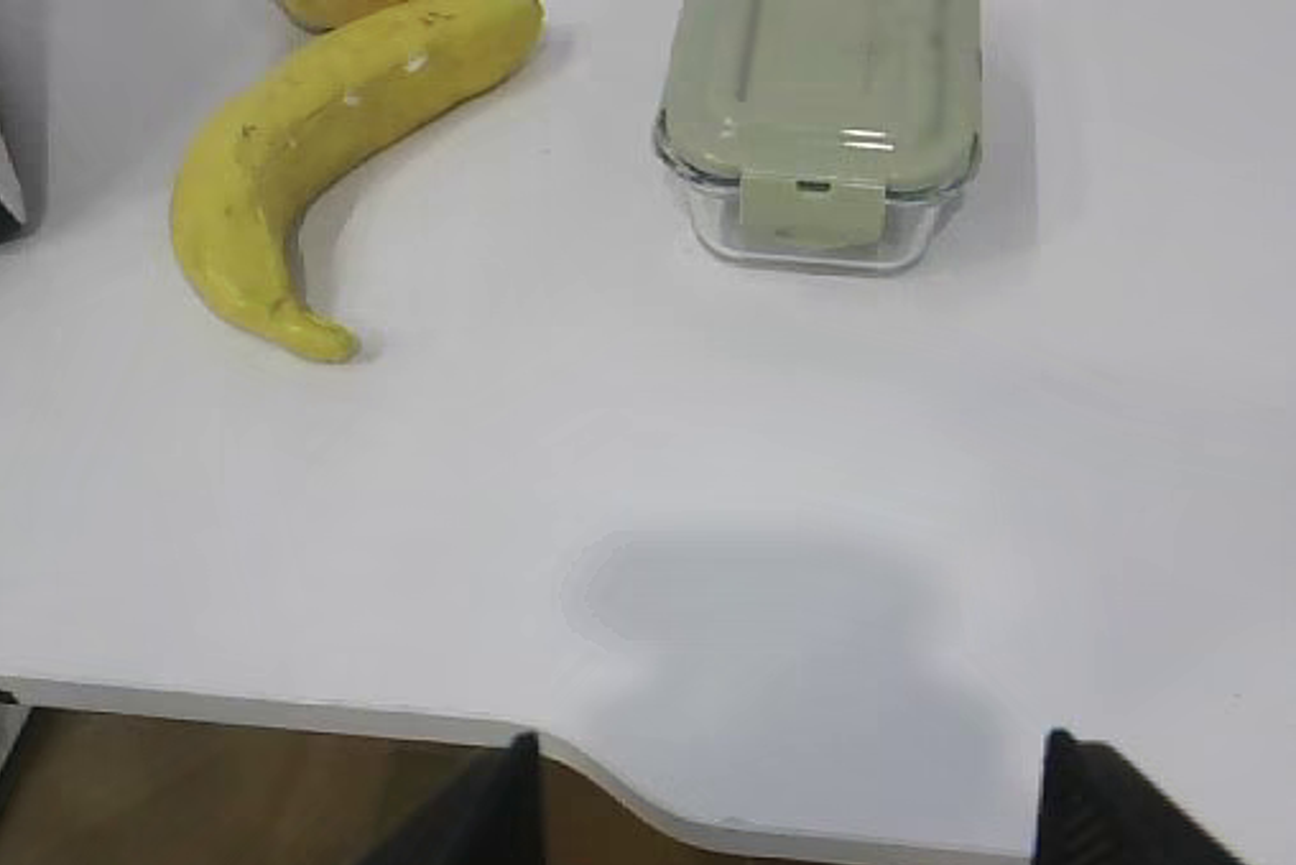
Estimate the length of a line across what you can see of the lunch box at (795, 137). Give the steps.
Real size: about 10.5 cm
Opposite edges: (654, 137), (980, 137)
Apparent size = 980 - 654 = 326 px
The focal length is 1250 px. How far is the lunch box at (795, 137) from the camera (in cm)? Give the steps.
Depth = focal length * real size / apparent size = 1250 * 10.5 / 326 = 40.3 cm
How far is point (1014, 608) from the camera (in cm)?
36.2
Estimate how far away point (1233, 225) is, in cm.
46.3
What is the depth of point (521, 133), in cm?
48.3
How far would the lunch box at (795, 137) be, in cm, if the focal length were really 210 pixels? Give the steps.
Depth = focal length * real size / apparent size = 210 * 10.5 / 326 = 6.8 cm
